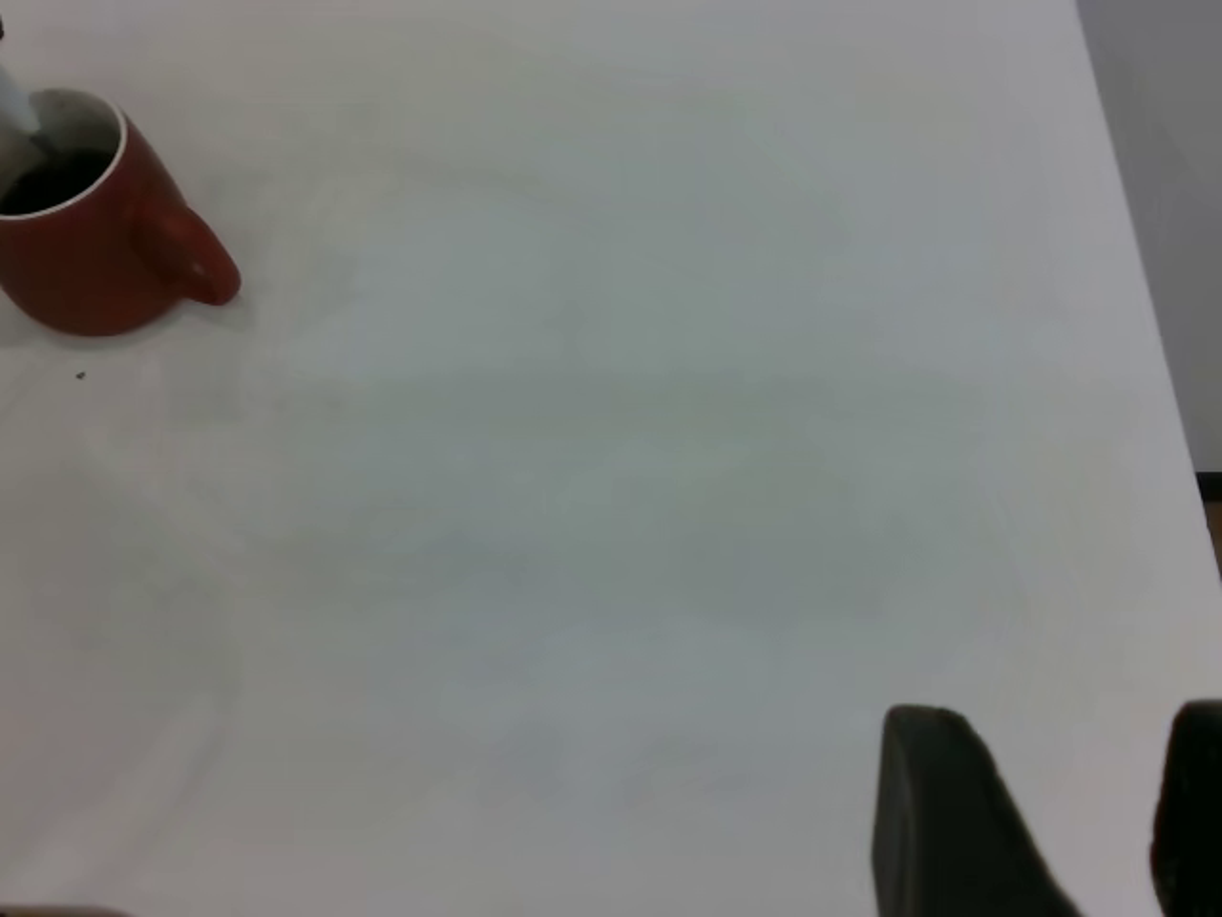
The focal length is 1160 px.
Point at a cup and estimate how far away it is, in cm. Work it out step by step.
Pixel: (86, 237)
Edge pixels: (120, 109), (120, 333)
Span in pixels = 333 - 109 = 224 px
Physical span: about 11.0 cm
Distance from the camera = focal length * physical span / span in pixels = 1160 * 11.0 / 224 = 57.0 cm
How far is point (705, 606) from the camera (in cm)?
50.6
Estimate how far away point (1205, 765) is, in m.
0.118
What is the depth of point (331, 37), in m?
0.685
